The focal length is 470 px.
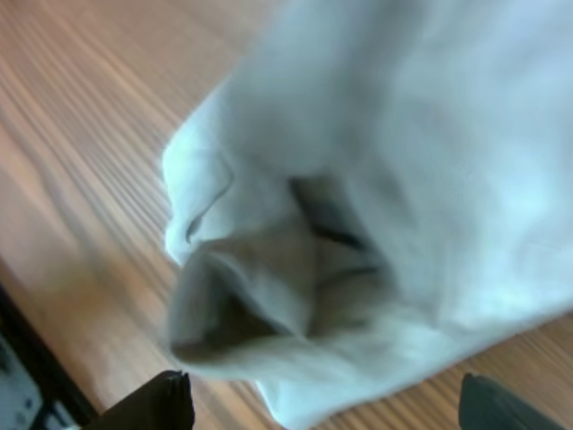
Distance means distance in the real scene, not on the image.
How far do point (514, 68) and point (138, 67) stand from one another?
224 mm

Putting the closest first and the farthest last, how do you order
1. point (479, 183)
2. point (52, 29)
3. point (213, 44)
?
point (479, 183), point (213, 44), point (52, 29)

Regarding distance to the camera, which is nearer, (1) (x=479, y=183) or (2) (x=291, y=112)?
(1) (x=479, y=183)

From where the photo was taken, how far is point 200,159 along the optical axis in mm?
228

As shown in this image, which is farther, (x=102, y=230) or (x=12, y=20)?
(x=12, y=20)

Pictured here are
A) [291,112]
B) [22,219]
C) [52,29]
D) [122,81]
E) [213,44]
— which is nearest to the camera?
[291,112]

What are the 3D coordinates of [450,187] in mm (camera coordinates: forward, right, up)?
(199, 72, 12)

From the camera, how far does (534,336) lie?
0.652 ft

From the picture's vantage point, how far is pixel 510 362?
0.205 meters

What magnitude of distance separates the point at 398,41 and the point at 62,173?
0.841 ft

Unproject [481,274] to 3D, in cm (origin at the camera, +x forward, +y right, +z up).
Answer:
(19.2, 8.3, -2.5)

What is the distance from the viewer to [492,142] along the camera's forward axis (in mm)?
192

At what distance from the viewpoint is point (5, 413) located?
1.173ft

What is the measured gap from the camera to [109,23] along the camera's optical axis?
0.317 metres

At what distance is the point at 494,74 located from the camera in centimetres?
19.2

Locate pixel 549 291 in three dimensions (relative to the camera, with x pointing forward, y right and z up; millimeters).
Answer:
(179, 106, -31)

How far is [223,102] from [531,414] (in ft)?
0.638

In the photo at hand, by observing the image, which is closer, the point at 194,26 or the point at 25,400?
the point at 194,26

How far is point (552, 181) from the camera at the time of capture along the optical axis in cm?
18.0

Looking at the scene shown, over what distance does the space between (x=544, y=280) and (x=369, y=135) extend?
0.321 feet

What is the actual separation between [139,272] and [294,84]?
0.552 ft

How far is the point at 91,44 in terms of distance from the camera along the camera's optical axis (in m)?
0.326

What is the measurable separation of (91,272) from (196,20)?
0.608ft
